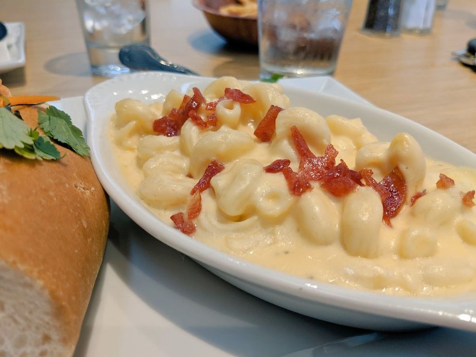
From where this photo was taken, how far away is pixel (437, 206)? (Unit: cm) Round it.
It's roughly 27 cm from the lens.

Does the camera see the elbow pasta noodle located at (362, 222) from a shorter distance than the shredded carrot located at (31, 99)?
Yep.

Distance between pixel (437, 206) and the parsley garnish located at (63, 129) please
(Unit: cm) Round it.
It comes to 17 cm.

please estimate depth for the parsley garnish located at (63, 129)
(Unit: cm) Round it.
Roughly 31 cm.

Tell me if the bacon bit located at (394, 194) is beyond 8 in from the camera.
Yep.

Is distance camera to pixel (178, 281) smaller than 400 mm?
Yep.

